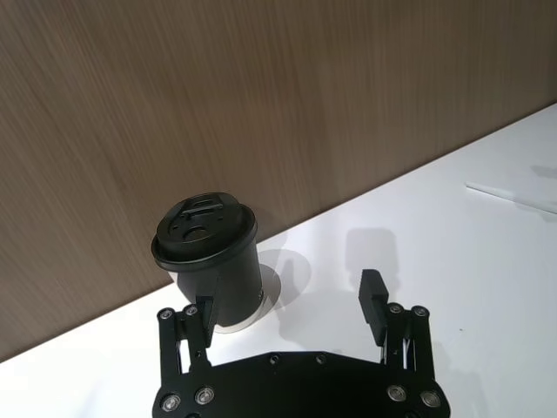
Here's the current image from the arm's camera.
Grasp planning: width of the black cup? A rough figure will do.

11 centimetres

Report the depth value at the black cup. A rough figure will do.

26 centimetres

